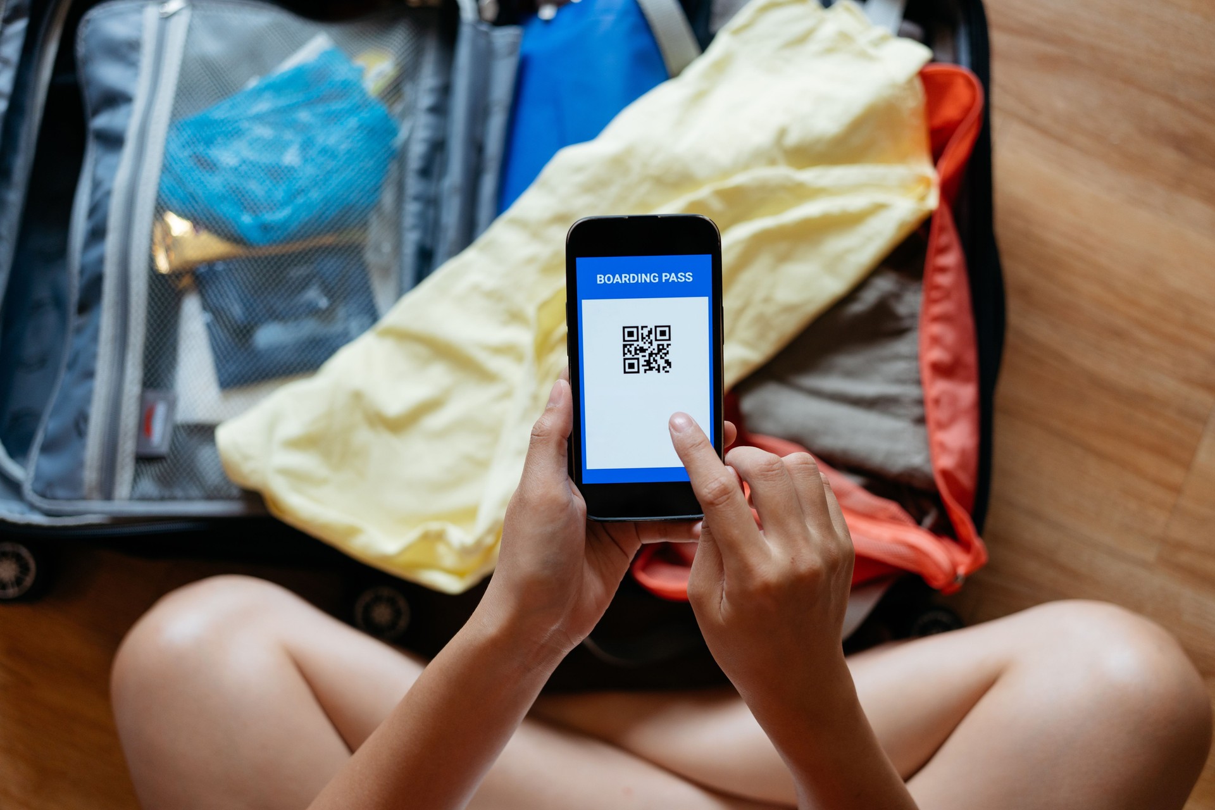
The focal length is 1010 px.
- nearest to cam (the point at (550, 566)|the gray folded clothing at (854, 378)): the point at (550, 566)
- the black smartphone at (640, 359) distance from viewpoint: 49.2 centimeters
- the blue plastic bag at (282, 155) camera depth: 64.5 centimeters
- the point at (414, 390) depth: 63.6 centimeters
